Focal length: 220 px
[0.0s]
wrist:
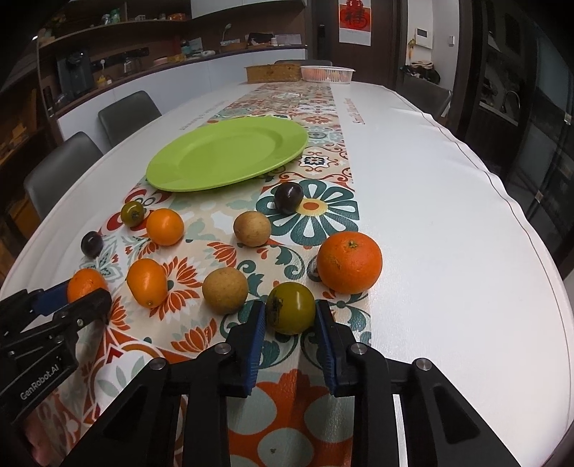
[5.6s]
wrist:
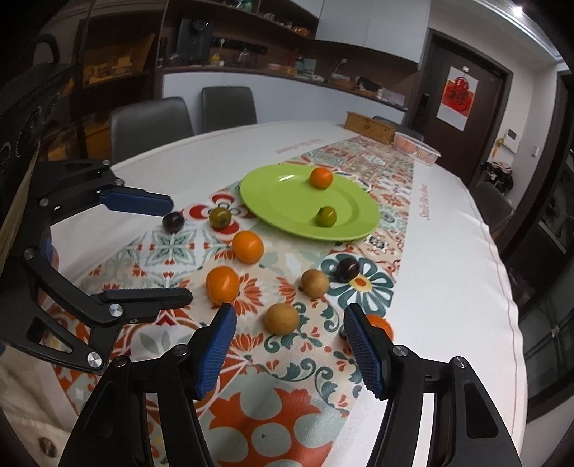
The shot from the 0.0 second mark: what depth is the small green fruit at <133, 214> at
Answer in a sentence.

The small green fruit at <133, 214> is at a depth of 7.1 inches.

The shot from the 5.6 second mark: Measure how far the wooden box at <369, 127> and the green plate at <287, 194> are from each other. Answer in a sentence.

The distance from the wooden box at <369, 127> to the green plate at <287, 194> is 35.5 inches.

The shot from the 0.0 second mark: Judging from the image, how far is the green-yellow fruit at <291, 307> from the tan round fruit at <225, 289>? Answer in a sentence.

The distance separating the green-yellow fruit at <291, 307> and the tan round fruit at <225, 289> is roughly 1.6 inches.

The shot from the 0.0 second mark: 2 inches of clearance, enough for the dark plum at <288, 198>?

Yes.

